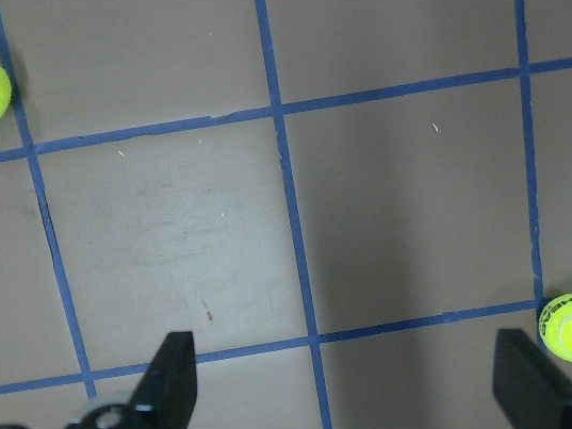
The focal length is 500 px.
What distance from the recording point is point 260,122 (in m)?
0.487

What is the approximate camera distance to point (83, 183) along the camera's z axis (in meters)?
0.500

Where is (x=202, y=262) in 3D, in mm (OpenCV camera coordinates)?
(-85, 49, 513)

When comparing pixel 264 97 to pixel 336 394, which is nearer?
pixel 264 97

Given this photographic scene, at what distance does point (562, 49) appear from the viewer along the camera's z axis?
47.1 centimetres

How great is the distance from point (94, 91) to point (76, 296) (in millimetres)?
208

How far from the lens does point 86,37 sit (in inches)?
18.70

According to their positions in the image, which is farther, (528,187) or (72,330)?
(72,330)

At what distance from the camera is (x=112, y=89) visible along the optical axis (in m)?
0.483

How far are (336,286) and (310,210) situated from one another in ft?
0.281

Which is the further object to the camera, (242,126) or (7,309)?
(7,309)

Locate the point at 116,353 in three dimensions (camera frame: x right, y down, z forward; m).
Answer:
(-0.178, 0.147, 0.532)

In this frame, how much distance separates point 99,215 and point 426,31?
0.366 metres

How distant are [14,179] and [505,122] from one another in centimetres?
48.6

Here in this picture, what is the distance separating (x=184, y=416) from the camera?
0.437 feet

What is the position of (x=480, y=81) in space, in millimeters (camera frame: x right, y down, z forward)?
(189, -129, 477)

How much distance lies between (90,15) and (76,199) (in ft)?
0.573

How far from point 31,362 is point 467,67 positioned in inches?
21.15

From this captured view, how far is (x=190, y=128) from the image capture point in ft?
1.604

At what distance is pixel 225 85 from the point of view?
1.579 ft

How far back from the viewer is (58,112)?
1.600 ft
